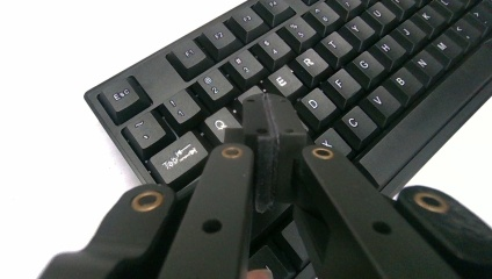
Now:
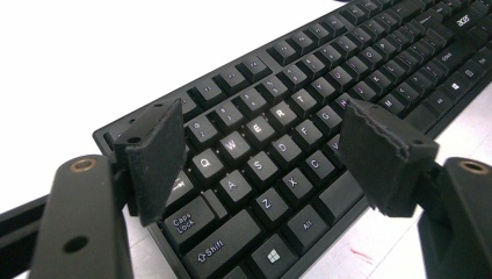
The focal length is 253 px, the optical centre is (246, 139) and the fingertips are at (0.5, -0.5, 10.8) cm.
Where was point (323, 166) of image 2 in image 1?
[363, 125]
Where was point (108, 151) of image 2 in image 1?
[105, 116]
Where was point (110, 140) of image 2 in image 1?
[106, 102]
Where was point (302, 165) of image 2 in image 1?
[335, 124]
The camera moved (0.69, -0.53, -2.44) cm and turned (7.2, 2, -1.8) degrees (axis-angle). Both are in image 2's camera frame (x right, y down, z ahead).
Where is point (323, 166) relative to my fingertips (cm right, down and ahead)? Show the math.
Same point in image 1: (363, 125)
Lens distortion: small
With the camera's turn undone = (363, 125) rotated by (-7.2, -2, 1.8) degrees = (353, 160)
Parallax in x = 353 - 323 = 30 px
Pixels from centre = 353 - 246 = 107 px
Depth = (focal length * move right - pixels from centre * move ahead) / parallax = (253 * 0.69 - 107 * (-2.44)) / 30 = (174.57 - (-261.08)) / 30 = 435.65 / 30 = 14.5 cm
Right of the camera = (x - centre x) * depth / focal length = (323 - 246) * 14.5 / 253 = 4.4 cm
Down from the camera = (y - centre y) * depth / focal length = (166 - 139) * 14.5 / 253 = 1.5 cm
Offset = (right, down, depth) - fingertips = (4.4, 1.5, 14.5) - (0.5, -0.5, 10.8) = (3.9, 2.0, 3.7) cm
Would closing now pinch that exact spot? no
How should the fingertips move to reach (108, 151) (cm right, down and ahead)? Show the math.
Same point in image 1: (105, 116)
Lens distortion: small
With the camera's turn undone = (105, 116) rotated by (-7.2, -2, 1.8) degrees = (94, 143)
Parallax in x = 94 - 108 = -14 px
Pixels from centre = 94 - 246 = -152 px
Depth = (focal length * move right - pixels from centre * move ahead) / parallax = (253 * 0.69 - (-152) * (-2.44)) / (-14) = (174.57 - 370.88) / (-14) = -196.31 / (-14) = 14.0 cm
Right of the camera = (x - centre x) * depth / focal length = (108 - 246) * 14.0 / 253 = -7.6 cm
Down from the camera = (y - centre y) * depth / focal length = (151 - 139) * 14.0 / 253 = 0.7 cm
Offset = (right, down, depth) - fingertips = (-7.6, 0.7, 14.0) - (0.5, -0.5, 10.8) = (-8.1, 1.2, 3.2) cm
Would closing now pinch that exact spot? no
